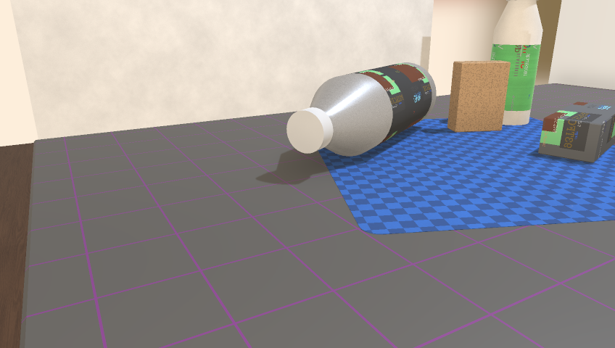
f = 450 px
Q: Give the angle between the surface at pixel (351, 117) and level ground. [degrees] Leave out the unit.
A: 73
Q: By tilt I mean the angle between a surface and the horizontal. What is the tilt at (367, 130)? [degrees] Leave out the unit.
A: 79
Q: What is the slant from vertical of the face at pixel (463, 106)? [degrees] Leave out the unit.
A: 0
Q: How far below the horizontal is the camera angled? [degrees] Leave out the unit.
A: 19
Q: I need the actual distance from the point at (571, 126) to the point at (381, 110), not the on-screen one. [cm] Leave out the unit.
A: 15
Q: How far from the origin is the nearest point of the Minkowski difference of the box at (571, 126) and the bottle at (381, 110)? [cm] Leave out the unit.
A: 10
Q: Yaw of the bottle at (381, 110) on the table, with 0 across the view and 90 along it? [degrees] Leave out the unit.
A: 59
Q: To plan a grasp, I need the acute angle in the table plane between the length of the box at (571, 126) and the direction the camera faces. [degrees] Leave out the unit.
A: 43
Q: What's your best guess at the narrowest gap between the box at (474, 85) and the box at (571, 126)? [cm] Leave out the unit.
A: 5
